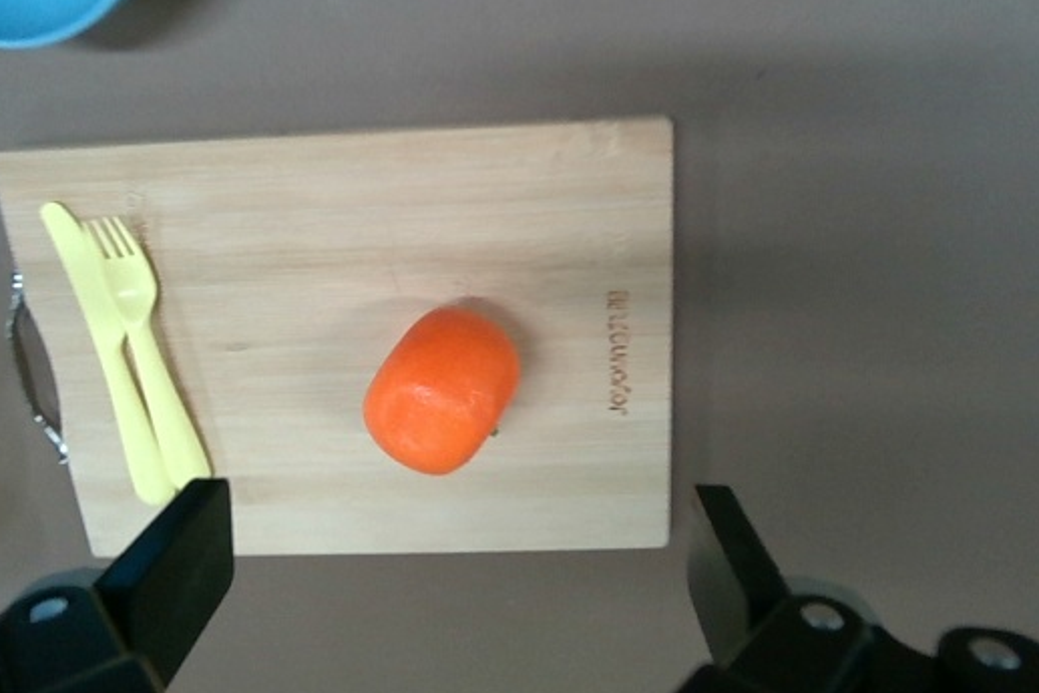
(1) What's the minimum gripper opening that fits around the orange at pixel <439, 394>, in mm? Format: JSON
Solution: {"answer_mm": 75}
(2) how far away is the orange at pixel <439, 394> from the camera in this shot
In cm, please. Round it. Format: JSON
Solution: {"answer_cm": 33}
